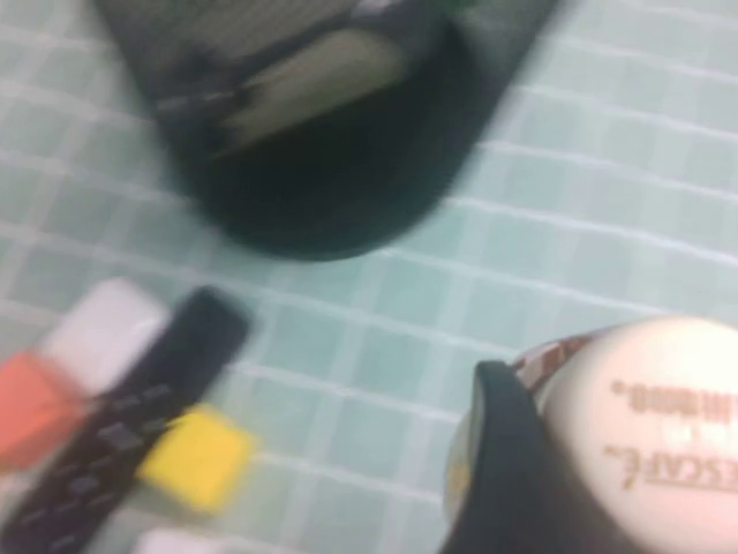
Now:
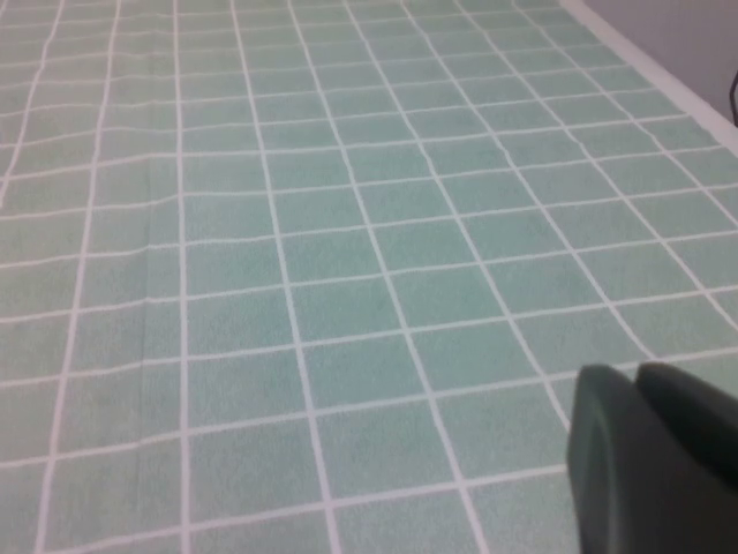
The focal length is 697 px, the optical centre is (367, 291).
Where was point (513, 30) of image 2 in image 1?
out of view
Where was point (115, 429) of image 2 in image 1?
out of view
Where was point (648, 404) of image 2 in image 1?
on the gripper
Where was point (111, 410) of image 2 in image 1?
out of view
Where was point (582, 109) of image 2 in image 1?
out of view
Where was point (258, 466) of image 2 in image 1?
out of view
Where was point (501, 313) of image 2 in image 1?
out of view
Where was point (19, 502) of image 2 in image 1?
out of view
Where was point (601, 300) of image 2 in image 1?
out of view
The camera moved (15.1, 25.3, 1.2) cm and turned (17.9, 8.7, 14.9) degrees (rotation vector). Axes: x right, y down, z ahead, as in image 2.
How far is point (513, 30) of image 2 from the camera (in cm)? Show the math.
Same point in image 1: out of view, so can't triangulate
Depth by eye ≈ 62.5 cm
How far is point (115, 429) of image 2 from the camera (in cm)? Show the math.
Same point in image 1: out of view, so can't triangulate
Depth by eye ≈ 29.2 cm
